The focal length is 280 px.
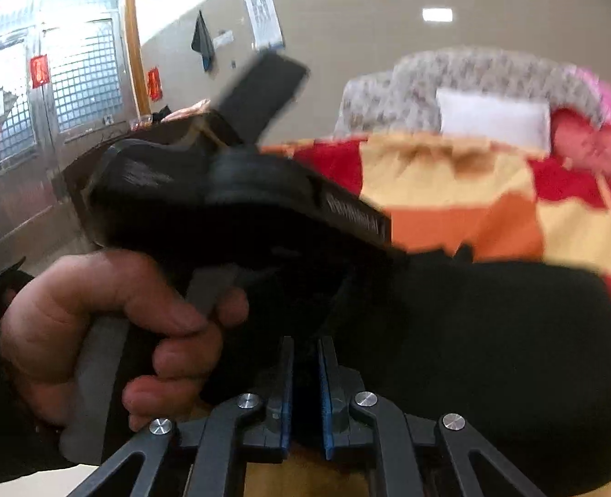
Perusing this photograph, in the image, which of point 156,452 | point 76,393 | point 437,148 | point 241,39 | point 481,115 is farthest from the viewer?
point 241,39

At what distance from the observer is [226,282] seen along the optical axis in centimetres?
11.4

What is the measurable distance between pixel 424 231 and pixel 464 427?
232 millimetres

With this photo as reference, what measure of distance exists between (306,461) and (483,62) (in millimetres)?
1169

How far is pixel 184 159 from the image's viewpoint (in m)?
0.08

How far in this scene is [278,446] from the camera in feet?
0.20

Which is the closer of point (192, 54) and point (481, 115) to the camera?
point (481, 115)

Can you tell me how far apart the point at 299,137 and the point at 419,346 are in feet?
5.04

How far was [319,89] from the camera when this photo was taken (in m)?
1.32

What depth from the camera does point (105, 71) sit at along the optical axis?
4.986ft

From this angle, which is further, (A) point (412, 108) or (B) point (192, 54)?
(B) point (192, 54)

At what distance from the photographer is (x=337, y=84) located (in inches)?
49.68

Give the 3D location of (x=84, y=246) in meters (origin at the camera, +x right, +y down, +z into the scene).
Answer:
(-1.750, -0.063, 1.743)

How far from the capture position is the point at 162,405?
0.286ft

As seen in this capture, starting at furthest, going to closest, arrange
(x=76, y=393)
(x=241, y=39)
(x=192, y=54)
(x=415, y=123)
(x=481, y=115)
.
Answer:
1. (x=192, y=54)
2. (x=241, y=39)
3. (x=415, y=123)
4. (x=481, y=115)
5. (x=76, y=393)

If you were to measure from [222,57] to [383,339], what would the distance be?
1951 millimetres

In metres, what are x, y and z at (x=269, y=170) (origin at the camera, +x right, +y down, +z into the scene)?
(-0.011, -0.024, 0.083)

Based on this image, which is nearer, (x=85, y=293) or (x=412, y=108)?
(x=85, y=293)

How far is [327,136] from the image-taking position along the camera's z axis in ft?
4.65

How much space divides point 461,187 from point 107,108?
245.4cm

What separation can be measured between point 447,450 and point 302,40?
1657 millimetres

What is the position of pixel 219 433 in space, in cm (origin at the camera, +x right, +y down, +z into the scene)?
(-2.2, 4.7, 5.8)

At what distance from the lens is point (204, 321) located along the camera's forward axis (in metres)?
0.10
